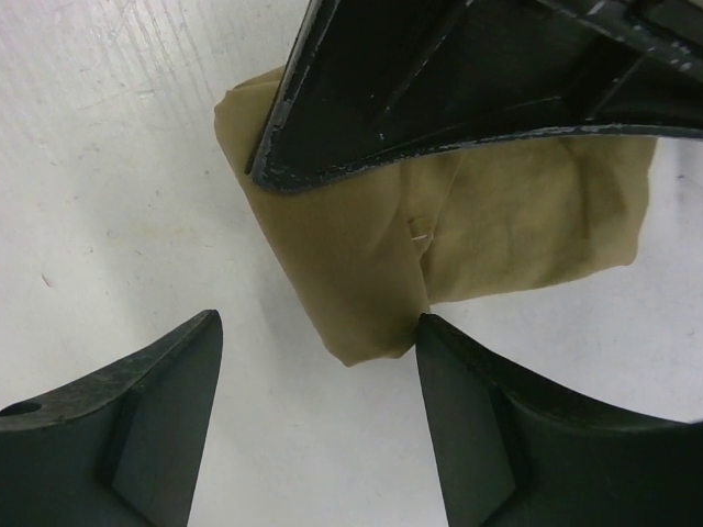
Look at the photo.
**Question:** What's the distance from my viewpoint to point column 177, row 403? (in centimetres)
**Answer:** 10.2 cm.

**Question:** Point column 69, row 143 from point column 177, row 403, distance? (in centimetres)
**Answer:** 9.9 cm.

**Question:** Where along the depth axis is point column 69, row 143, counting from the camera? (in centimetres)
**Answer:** 14.9 cm.

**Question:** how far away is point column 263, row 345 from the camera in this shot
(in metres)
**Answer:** 0.194 m.

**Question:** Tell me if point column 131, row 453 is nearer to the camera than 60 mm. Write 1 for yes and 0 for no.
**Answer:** 0

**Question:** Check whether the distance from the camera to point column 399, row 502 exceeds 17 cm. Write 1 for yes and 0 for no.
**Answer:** 1

